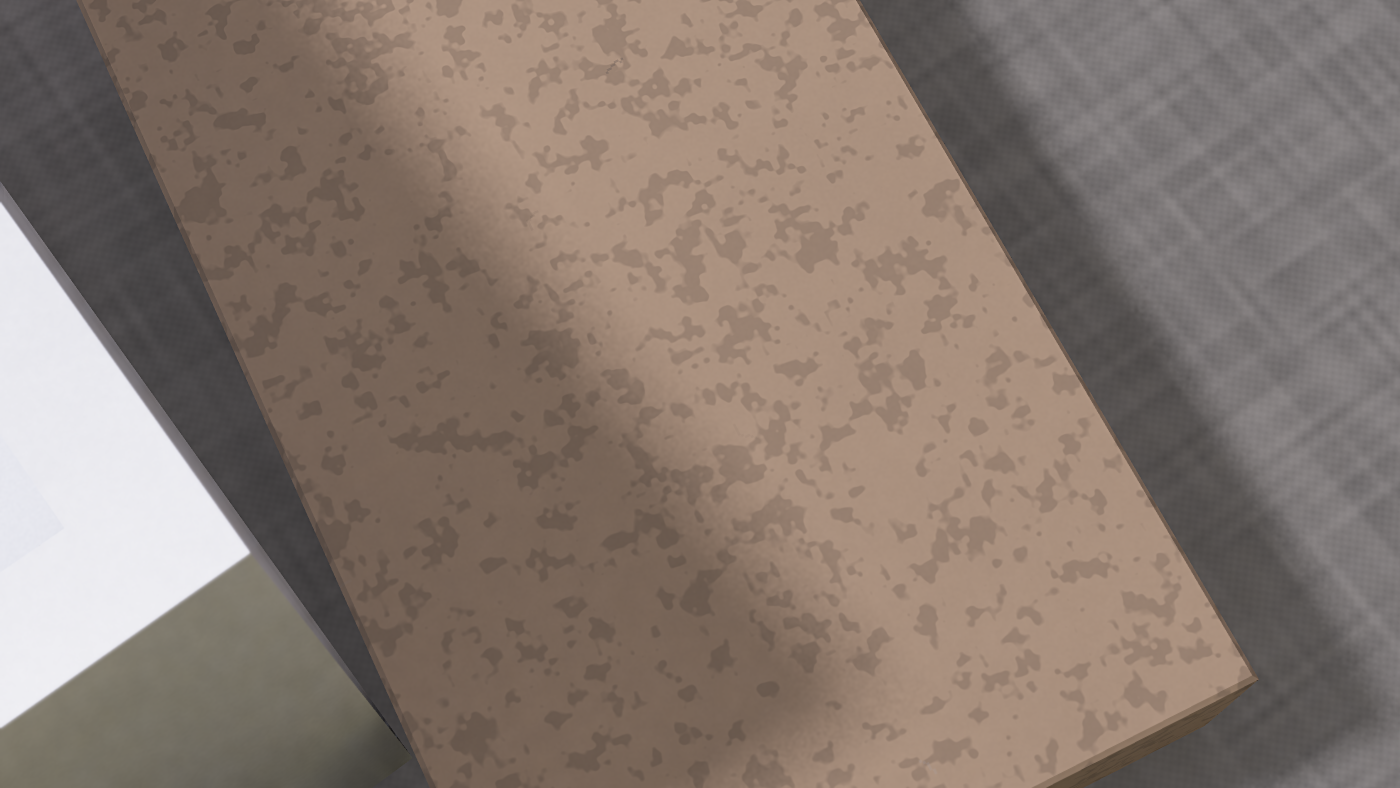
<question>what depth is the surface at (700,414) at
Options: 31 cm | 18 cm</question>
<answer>31 cm</answer>
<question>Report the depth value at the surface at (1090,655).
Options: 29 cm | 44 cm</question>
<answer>29 cm</answer>
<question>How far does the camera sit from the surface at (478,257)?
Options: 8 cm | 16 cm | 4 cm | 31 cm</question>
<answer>31 cm</answer>
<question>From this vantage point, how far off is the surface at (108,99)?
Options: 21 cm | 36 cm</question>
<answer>36 cm</answer>
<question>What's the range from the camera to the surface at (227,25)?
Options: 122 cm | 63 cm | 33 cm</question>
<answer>33 cm</answer>
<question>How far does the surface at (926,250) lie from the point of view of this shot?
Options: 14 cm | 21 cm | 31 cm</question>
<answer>31 cm</answer>
